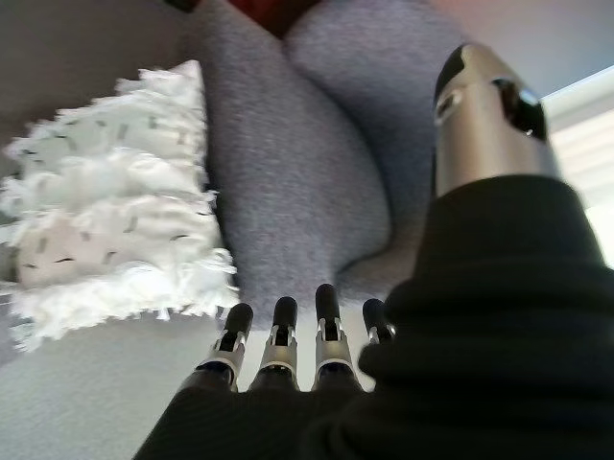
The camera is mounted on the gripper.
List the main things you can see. Robot fingers, grey upholstery, a white fringed pillow
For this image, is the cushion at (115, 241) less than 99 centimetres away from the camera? Yes.
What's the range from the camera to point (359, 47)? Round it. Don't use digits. Sixty-seven centimetres.
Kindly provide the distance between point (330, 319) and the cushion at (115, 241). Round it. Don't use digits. Forty-one centimetres.
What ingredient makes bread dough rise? Yeast
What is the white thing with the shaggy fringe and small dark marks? It looks like a fringed throw pillow.
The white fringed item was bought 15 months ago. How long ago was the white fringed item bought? 15 months ago
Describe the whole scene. A robotic hand with black and metallic fingers reaches into view in front of soft grey upholstery. A white pillow with frayed fringe lies on the left, and a bright area shows at the right edge.
